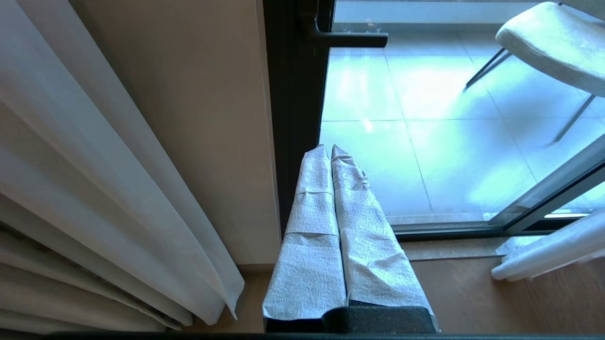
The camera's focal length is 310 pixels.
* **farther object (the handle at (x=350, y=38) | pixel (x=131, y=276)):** Pixel (x=131, y=276)
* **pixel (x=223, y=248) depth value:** 0.856 meters
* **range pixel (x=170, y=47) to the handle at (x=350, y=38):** 0.256 meters
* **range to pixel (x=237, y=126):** 0.529 meters
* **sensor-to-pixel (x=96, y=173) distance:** 0.391 meters
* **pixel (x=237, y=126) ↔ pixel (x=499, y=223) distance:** 1.339 meters
